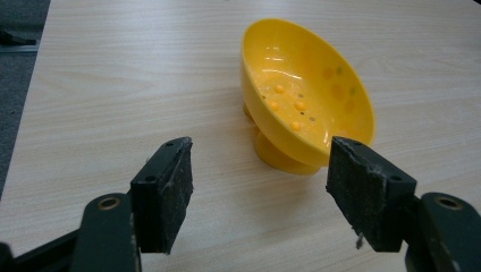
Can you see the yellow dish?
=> Yes.
